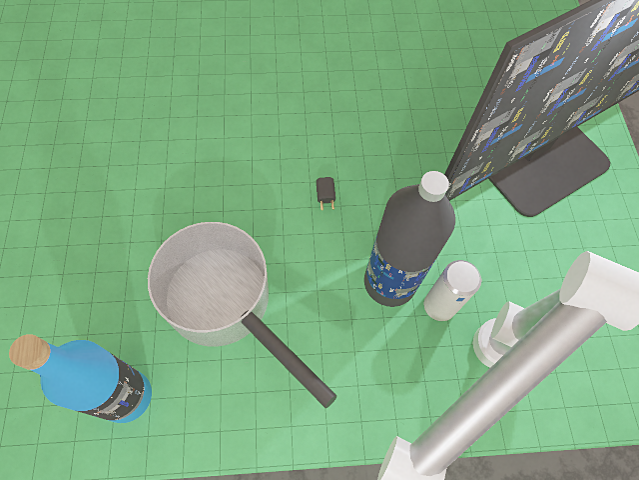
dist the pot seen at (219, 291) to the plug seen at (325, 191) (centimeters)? 25 centimetres
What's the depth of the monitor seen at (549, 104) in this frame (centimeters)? 71 centimetres
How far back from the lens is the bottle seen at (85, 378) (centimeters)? 56 centimetres
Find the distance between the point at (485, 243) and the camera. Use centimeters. 88 centimetres
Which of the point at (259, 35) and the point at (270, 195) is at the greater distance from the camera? The point at (259, 35)
